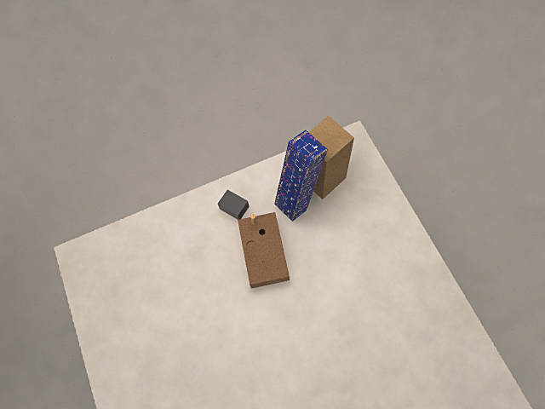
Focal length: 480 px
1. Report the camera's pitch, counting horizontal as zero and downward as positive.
roughly 68°
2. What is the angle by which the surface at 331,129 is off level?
roughly 0°
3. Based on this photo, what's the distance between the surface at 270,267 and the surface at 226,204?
roughly 18 cm
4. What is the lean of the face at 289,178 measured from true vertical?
roughly 13°
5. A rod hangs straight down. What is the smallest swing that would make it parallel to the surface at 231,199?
roughly 90°
